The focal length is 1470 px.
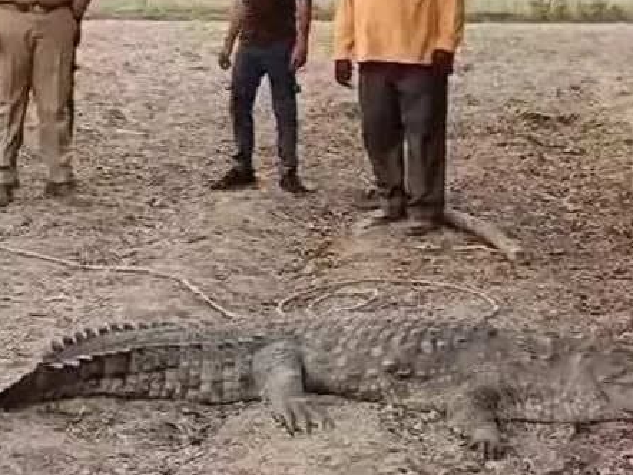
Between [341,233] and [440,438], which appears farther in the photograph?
[341,233]

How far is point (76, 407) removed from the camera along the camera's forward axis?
5.16m

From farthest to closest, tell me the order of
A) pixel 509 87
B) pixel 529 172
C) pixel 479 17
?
pixel 479 17 > pixel 509 87 > pixel 529 172

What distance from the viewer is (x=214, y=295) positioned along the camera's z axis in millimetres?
6798

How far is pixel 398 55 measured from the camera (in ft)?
25.3

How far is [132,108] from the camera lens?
13.9 m

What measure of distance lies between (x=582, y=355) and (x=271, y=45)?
13.1 feet

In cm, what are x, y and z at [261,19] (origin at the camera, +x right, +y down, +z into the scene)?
(-33, -130, 870)

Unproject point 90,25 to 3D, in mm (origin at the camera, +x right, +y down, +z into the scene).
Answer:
(-3732, -3518, 24245)

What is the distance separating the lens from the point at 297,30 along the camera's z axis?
8.74 metres

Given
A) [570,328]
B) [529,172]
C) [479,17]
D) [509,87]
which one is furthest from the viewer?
[479,17]

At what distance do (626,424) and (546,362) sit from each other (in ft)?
1.18

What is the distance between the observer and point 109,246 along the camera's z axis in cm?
771

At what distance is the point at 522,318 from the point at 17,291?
2.28 meters

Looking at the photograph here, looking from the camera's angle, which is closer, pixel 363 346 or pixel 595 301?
pixel 363 346

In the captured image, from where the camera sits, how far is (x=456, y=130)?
13.3 meters

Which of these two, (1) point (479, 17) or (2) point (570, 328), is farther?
(1) point (479, 17)

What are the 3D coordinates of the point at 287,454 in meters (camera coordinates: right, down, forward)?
(-0.10, 0.70, 4.78)

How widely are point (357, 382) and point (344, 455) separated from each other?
0.66 metres

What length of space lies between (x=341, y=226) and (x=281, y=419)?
337 centimetres

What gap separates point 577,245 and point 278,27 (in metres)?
2.18

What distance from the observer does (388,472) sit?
4616 millimetres

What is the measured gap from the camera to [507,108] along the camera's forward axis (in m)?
15.0
